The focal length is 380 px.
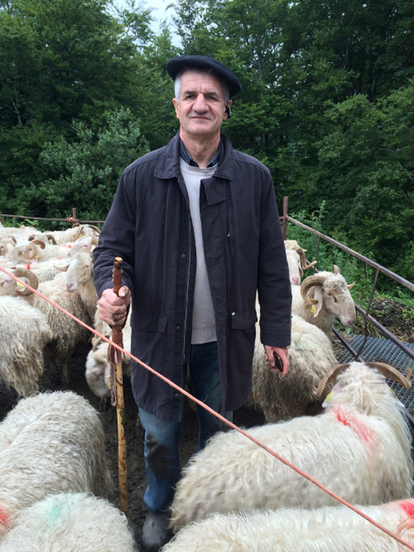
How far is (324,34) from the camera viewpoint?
15.3 metres

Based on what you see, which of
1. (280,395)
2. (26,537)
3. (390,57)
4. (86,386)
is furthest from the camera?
(390,57)

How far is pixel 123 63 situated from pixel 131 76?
87cm

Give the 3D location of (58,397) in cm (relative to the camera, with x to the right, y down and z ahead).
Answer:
(-94, 76, 239)

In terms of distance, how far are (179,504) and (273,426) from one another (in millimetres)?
652

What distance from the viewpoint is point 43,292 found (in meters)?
4.44

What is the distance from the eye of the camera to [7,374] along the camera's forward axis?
3.23 metres

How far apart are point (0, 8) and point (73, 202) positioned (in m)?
10.2

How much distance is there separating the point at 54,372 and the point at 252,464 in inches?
120

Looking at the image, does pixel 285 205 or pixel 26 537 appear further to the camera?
pixel 285 205

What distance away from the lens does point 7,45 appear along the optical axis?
532 inches

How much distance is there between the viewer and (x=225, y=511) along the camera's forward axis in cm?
169

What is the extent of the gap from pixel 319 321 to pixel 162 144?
49.3 ft

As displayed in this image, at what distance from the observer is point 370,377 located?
233 centimetres

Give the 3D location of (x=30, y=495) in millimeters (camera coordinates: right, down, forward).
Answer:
(-815, 1009, 1747)

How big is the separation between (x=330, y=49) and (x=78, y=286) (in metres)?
16.3

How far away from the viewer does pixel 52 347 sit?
4.14 metres

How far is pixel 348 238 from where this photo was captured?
13.6 m

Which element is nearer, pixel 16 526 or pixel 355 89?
pixel 16 526

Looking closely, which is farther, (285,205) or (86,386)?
(285,205)

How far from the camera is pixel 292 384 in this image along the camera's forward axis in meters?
2.95

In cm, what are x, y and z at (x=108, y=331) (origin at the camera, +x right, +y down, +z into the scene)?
(-98, 55, 379)

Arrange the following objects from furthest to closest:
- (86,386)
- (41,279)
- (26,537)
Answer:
1. (41,279)
2. (86,386)
3. (26,537)
